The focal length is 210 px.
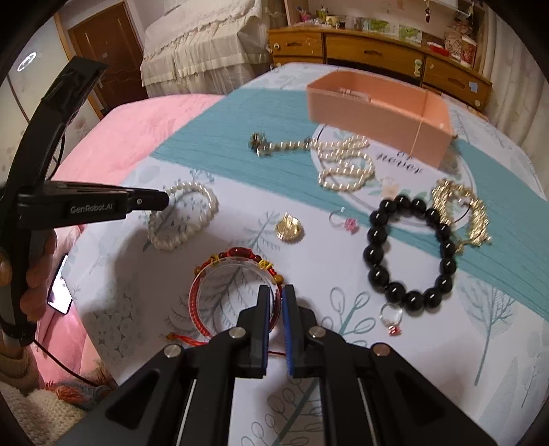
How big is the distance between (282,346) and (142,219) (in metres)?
0.190

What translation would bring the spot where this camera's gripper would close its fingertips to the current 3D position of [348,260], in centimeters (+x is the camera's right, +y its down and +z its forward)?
(5.1, -1.9, 1.2)

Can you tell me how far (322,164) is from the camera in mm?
193

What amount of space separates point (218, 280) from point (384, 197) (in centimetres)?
15.3

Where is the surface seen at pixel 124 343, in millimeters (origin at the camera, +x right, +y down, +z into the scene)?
(-132, 94, 129)

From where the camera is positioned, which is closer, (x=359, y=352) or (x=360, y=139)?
(x=359, y=352)

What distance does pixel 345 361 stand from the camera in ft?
0.200

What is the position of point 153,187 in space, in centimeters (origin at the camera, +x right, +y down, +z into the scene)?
(-15.0, -6.0, 22.1)

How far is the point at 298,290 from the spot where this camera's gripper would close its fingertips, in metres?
0.016

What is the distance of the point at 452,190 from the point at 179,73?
6.067ft

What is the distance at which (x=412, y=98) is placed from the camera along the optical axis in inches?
8.27

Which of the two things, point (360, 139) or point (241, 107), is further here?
point (241, 107)

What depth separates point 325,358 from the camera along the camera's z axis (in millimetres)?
65

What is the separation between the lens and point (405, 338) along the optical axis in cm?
10.7

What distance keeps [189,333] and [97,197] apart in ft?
0.366

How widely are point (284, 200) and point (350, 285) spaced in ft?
0.290

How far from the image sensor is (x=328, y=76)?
0.229 meters

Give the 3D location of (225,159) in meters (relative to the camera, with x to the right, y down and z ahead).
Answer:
(-0.056, -0.087, 0.220)

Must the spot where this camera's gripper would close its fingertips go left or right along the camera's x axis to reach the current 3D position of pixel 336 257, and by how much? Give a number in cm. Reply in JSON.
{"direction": "right", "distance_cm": 4.2}

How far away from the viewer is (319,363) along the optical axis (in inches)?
2.63

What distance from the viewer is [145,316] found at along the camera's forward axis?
0.463ft

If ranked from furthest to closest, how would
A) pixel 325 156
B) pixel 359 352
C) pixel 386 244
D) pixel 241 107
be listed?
pixel 241 107 > pixel 325 156 > pixel 386 244 > pixel 359 352

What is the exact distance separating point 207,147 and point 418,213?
247 millimetres

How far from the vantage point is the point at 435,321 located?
10.6 centimetres

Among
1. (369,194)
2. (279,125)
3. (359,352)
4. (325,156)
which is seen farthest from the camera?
(279,125)

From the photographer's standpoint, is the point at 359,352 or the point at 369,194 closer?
the point at 359,352

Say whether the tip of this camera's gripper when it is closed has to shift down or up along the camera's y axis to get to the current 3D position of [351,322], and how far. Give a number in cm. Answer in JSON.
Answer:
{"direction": "down", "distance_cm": 1.9}
